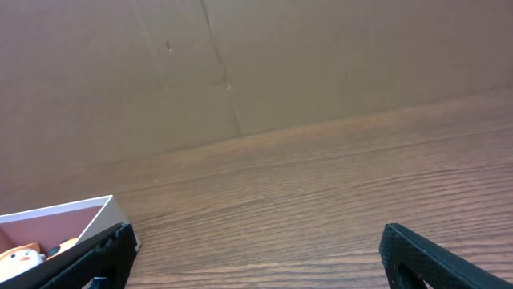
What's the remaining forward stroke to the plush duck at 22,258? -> 175 mm
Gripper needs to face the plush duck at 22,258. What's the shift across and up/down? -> 310 mm to the left, 210 mm down
